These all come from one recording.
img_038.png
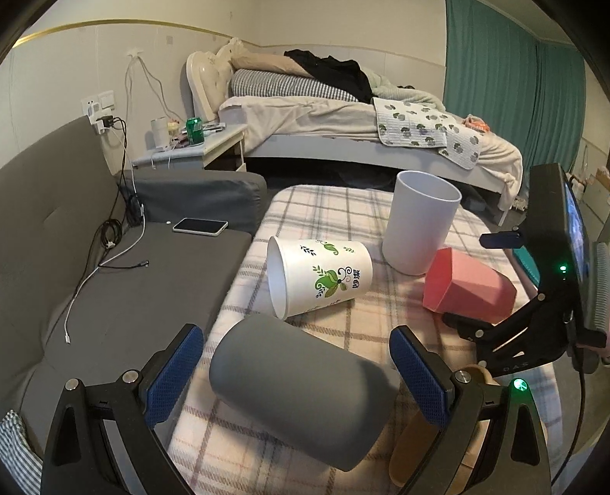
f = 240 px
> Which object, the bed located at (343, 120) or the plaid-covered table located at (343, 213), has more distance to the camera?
The bed.
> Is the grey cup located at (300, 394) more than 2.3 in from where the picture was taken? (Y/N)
Y.
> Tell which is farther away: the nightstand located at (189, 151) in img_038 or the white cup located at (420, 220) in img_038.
The nightstand.
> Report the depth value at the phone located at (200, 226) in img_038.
~25.4 in.
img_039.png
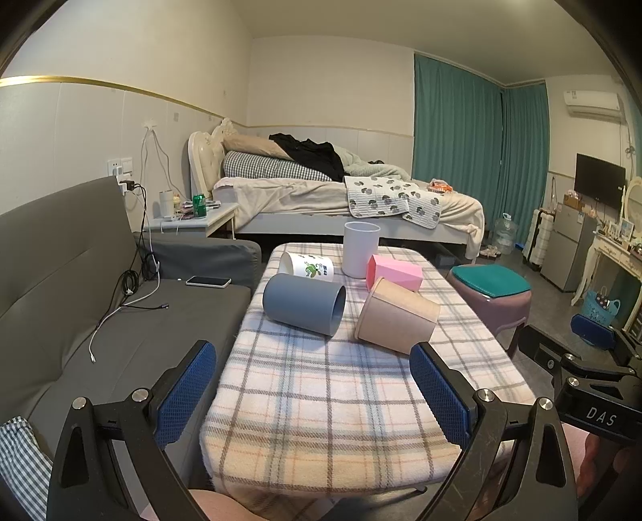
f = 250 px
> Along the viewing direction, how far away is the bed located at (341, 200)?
~59.9 in.
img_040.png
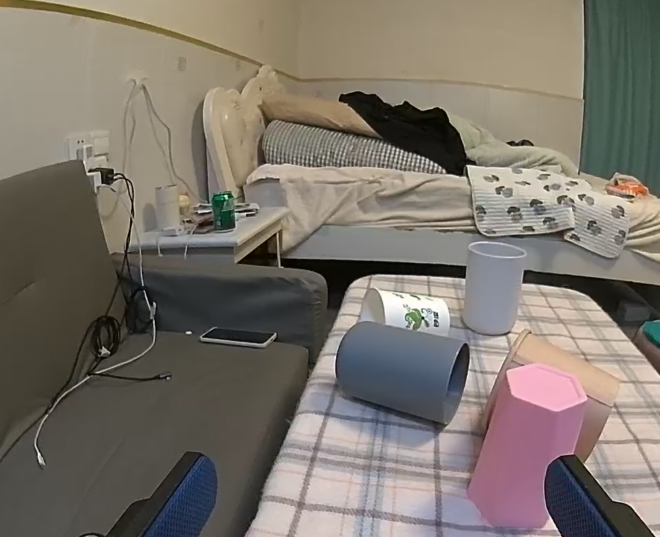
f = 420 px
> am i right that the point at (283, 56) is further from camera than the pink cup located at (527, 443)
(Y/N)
Y.
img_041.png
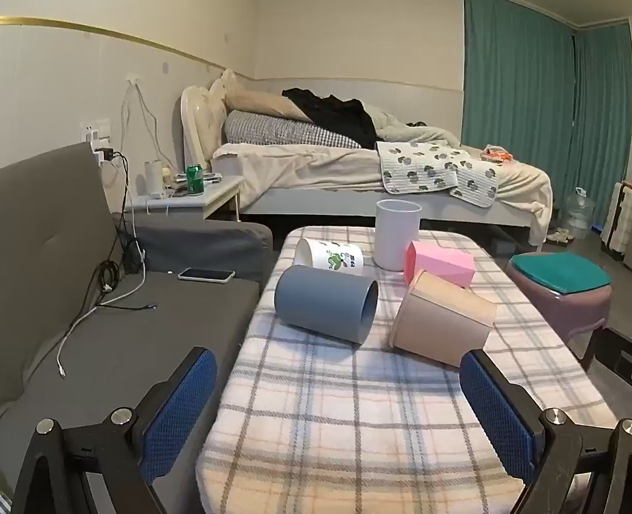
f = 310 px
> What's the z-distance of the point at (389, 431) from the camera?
~8.6 in.
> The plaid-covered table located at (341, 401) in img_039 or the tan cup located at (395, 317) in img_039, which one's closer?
The plaid-covered table.
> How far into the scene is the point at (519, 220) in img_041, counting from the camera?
~59.2 in.
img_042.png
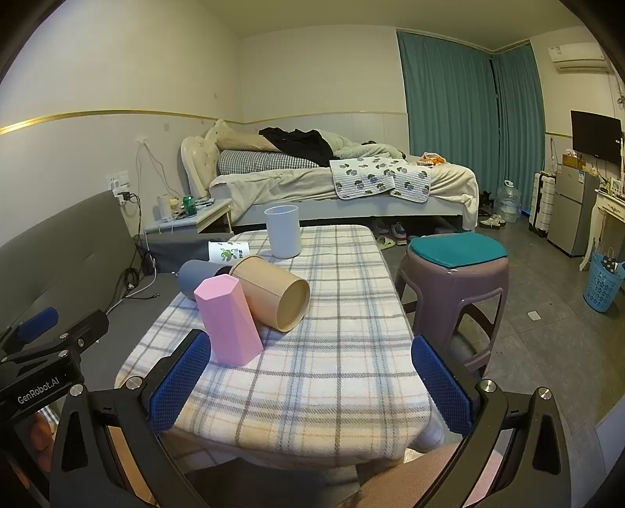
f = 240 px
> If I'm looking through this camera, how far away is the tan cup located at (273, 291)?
~11.0 in.
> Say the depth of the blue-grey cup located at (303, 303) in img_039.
~12.2 in.
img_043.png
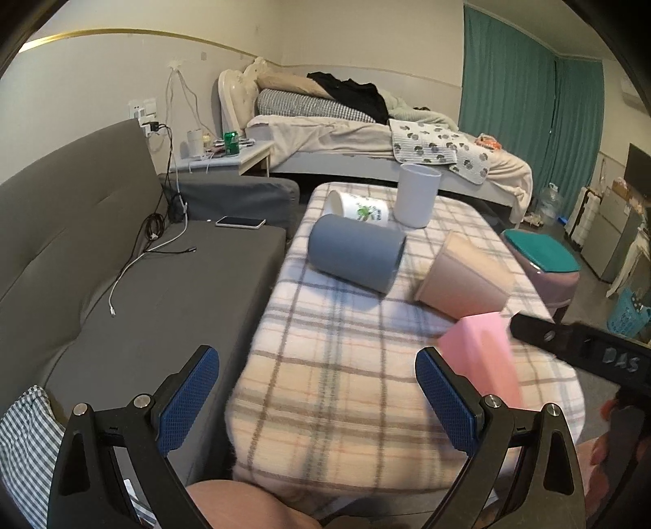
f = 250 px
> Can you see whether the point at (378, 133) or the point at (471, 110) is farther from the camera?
The point at (471, 110).
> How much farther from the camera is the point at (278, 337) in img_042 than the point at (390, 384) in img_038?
7.9 in.
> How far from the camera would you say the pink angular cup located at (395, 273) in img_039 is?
~16.3 in.
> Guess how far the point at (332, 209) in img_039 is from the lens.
~60.3 in.
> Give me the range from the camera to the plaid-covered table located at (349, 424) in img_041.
~9.0 in.
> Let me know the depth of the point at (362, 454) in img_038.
~3.0 in.
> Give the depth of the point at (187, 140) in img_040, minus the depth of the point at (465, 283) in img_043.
51.5 in.
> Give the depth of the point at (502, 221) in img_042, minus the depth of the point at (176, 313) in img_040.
38.4 in.
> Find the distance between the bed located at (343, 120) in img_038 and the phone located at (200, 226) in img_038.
~37.2 in.
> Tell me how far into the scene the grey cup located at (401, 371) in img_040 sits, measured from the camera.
~12.4 in.
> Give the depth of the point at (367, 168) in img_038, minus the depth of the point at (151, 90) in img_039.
26.2 in.
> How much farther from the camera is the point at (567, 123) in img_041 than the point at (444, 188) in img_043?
44.8 in.
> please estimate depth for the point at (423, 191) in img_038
~9.5 in.
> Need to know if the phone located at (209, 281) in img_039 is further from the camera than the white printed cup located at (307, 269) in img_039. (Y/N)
Y.
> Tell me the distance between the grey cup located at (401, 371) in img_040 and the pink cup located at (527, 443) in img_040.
~5.1 in.
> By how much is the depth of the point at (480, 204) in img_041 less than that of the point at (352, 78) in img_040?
53.9 in.
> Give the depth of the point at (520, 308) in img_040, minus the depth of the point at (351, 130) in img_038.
-23.4 in.
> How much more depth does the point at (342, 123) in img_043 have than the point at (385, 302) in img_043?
~39.9 in.
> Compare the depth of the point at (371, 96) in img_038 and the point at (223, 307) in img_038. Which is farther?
The point at (371, 96) in img_038.
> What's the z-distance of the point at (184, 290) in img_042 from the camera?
~14.4 in.
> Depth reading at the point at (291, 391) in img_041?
~10.4 in.
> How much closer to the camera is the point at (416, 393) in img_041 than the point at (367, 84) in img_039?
81.3 in.
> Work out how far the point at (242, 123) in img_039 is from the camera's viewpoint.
~93.7 in.
